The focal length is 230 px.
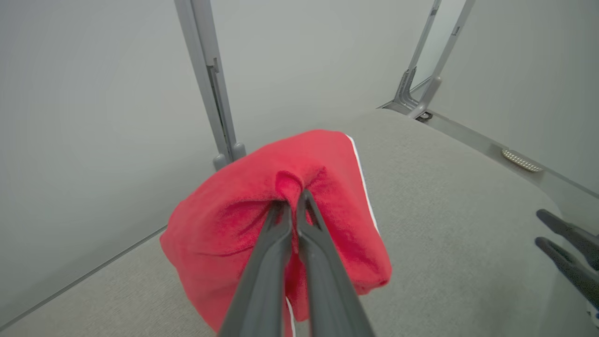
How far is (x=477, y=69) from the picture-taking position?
90.3cm

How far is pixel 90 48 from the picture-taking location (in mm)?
354

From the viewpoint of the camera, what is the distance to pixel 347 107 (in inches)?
40.04

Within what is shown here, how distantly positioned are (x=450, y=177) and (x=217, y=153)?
0.607 m

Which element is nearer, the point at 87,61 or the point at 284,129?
the point at 87,61

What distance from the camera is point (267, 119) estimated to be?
0.752m

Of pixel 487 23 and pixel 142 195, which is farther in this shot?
pixel 487 23

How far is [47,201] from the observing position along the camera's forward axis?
43.8 cm

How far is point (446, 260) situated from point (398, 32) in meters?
0.872

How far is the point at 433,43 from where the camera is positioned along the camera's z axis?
104.8cm

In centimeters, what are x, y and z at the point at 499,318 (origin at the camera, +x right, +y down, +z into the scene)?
(29.3, 22.9, 31.8)

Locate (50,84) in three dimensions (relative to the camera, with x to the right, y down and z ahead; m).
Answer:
(-0.395, -0.124, 0.344)

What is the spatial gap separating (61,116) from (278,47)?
1.571ft

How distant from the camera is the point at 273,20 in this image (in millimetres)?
547

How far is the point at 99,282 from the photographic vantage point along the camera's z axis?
32.0cm

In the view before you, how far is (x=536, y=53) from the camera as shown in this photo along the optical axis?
2.445ft

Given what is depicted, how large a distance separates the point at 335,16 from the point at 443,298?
711 millimetres

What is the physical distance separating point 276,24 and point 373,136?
0.370m

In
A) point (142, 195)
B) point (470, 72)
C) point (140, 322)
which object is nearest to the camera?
point (140, 322)

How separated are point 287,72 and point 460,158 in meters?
0.514

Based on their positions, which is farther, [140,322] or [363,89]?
[363,89]

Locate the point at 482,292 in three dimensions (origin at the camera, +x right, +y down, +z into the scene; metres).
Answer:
(0.284, 0.200, 0.341)

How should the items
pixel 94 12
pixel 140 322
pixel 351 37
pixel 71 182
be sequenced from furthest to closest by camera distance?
pixel 351 37, pixel 71 182, pixel 94 12, pixel 140 322
